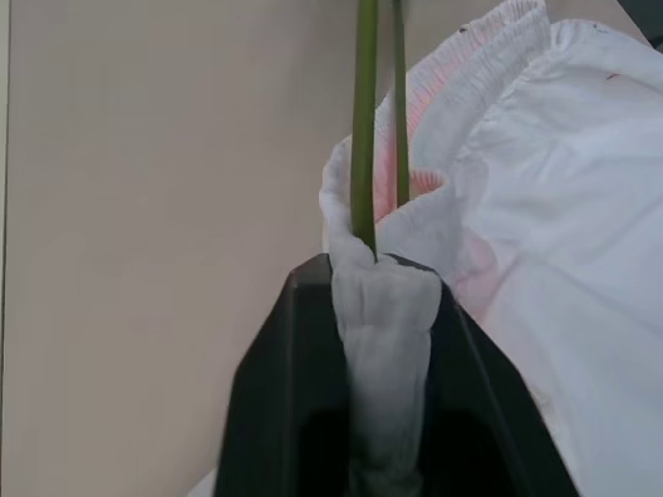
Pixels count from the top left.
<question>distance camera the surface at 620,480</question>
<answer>Approximately 184 mm.</answer>
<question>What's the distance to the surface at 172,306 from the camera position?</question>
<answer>Approximately 244 mm.</answer>
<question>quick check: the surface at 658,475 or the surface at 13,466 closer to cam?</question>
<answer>The surface at 658,475.</answer>
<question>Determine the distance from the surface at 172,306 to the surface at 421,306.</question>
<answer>Approximately 202 mm.</answer>
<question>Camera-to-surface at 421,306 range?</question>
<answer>Approximately 64 mm.</answer>
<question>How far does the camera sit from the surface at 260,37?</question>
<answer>Approximately 306 mm.</answer>
